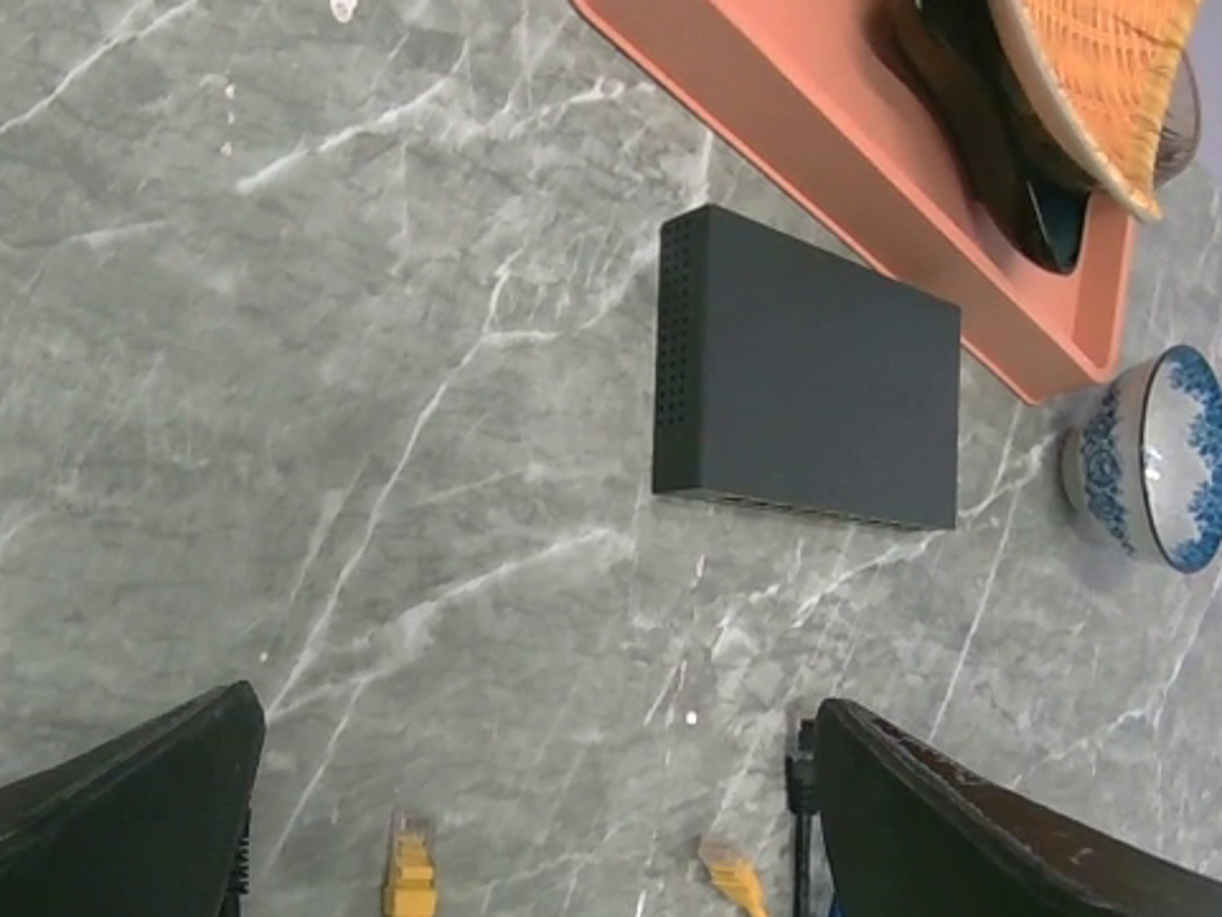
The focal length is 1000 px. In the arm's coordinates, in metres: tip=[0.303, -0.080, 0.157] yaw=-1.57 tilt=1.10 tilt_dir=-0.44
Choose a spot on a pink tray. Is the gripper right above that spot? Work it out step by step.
Pink tray: pixel (786, 64)
Spot straight below the gripper: (203, 683)
Offset right in the image ~ 0.180 m
Offset up in the image ~ 0.217 m
Image right, in the arm's axes = (cos(yaw), sin(yaw)) = (cos(-1.57), sin(-1.57)) = (0.001, -1.000)
Image up, in the arm's axes = (-sin(yaw), cos(yaw)) = (1.000, 0.001)
Move = offset right * image right + offset up * image up = 0.180 * (0.001, -1.000) + 0.217 * (1.000, 0.001) = (0.217, -0.180) m
Target = tip + move = (0.303, -0.080) + (0.217, -0.180) = (0.520, -0.260) m
Distance to move = sqrt(0.217**2 + (-0.180)**2) = 0.282 m
Lined up (within 0.02 m)? 0.282 >= 0.02, so no
